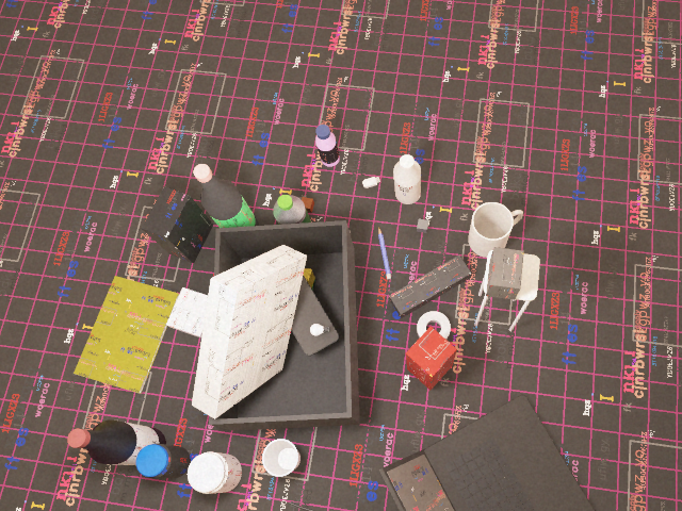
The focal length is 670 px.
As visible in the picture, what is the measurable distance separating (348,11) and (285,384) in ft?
3.076

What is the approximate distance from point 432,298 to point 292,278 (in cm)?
33.6

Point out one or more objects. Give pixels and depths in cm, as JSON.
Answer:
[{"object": "box", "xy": [189, 312], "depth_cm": 145.0}, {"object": "bottle", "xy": [223, 200], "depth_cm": 132.1}, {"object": "book", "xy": [127, 334], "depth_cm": 147.0}]

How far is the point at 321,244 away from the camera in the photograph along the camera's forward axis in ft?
4.681

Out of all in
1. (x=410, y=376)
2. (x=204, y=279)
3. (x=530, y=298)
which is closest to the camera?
(x=530, y=298)

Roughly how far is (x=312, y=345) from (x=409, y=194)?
1.287 feet

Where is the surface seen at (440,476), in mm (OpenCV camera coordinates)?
(195, 433, 1302)

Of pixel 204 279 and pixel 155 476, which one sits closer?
pixel 155 476

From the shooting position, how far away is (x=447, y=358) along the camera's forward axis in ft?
3.920

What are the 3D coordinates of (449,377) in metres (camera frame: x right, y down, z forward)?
(0.223, 0.252, 1.372)

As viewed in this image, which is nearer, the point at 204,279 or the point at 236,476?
the point at 236,476

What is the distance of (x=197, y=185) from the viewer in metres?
1.576

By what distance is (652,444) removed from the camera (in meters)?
1.285

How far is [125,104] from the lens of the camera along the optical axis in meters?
1.668

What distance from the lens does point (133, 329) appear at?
4.830 feet

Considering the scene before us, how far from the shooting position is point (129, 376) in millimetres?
1440

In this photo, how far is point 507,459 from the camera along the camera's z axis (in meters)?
1.297

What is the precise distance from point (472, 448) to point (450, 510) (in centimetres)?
12.6
